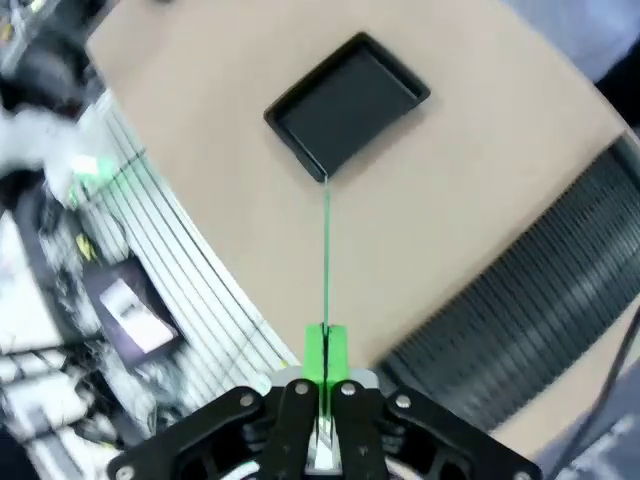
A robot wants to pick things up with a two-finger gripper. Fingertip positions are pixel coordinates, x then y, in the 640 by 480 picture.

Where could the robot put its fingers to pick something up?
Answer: [[339, 39], [341, 84]]

